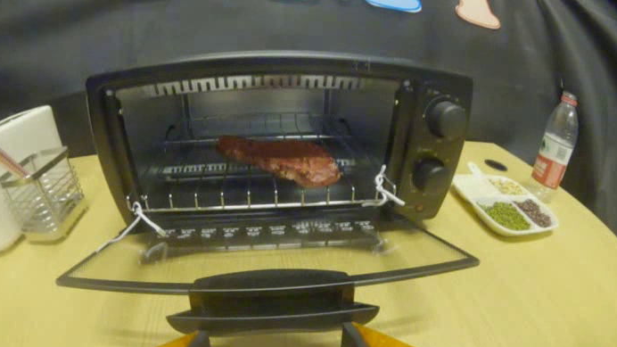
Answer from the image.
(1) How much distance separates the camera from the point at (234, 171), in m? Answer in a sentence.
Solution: The point at (234, 171) is at a depth of 0.364 m.
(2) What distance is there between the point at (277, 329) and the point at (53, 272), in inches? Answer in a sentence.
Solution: The straight-line distance between the point at (277, 329) and the point at (53, 272) is 11.4 in.
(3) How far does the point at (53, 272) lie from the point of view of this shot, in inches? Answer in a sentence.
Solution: The point at (53, 272) appears at a camera distance of 8.2 in.
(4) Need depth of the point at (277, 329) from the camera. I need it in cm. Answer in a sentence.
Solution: The point at (277, 329) sits 12.6 cm from the camera.
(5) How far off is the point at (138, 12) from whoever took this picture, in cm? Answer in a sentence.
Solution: The distance from the camera to the point at (138, 12) is 42.1 cm.
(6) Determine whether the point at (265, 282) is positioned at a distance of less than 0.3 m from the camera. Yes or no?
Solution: Yes.
